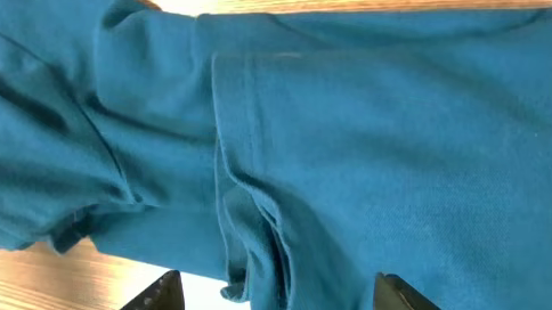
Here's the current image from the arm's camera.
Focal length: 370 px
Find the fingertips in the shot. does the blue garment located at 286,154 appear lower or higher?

higher

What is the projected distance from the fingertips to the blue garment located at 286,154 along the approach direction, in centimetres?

roughly 11.2 centimetres

